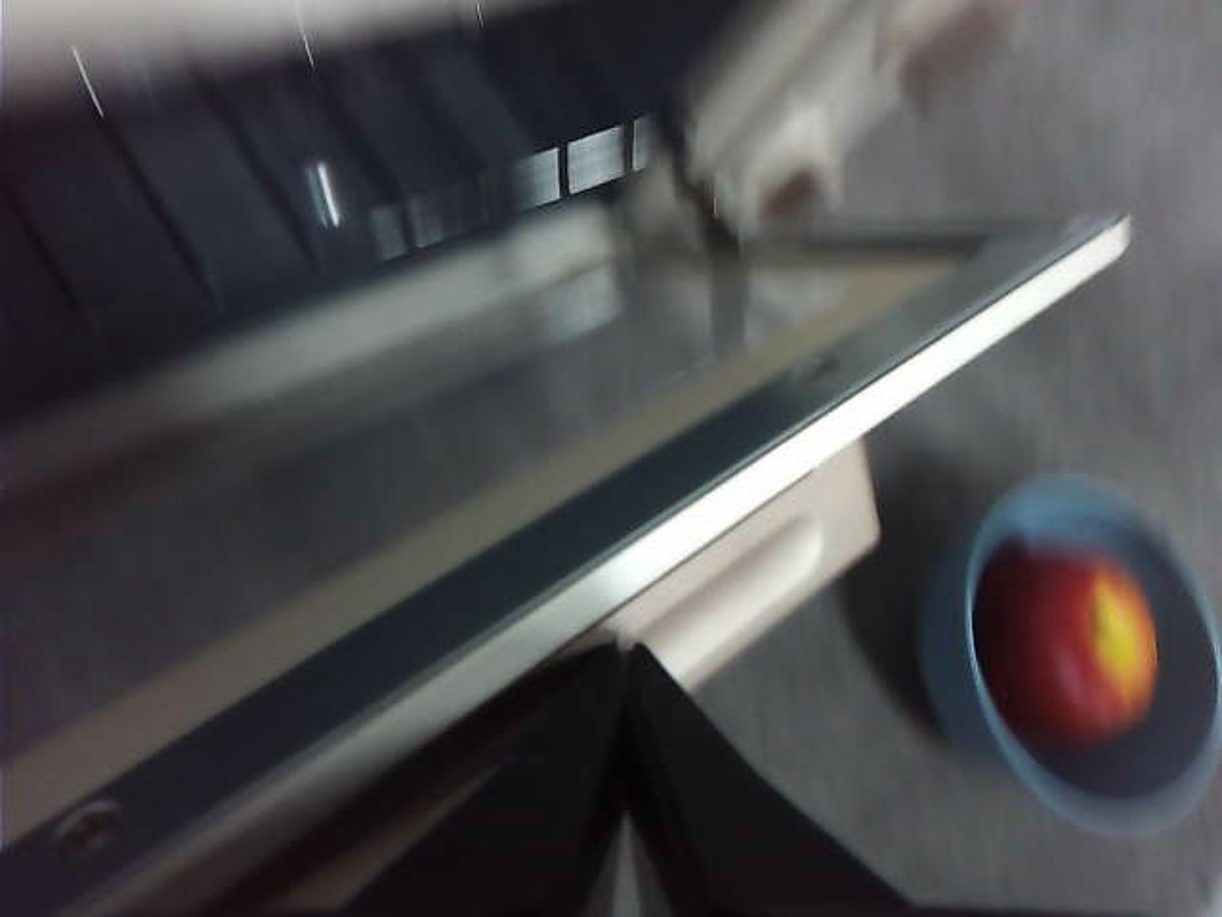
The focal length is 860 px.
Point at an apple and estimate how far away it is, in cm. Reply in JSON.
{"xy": [1070, 639], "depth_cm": 30.2}
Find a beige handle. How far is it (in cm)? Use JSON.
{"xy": [762, 572], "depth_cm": 15.0}
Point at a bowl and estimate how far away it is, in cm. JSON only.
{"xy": [955, 671], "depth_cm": 31.6}
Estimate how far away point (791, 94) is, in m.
0.237
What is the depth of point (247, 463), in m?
0.270
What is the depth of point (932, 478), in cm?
37.5
